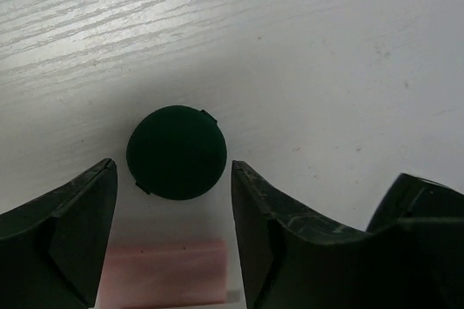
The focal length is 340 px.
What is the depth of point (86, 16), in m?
0.17
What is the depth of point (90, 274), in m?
0.11
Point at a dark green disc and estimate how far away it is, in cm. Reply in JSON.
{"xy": [177, 148], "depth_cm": 18.1}
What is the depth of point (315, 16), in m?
0.19
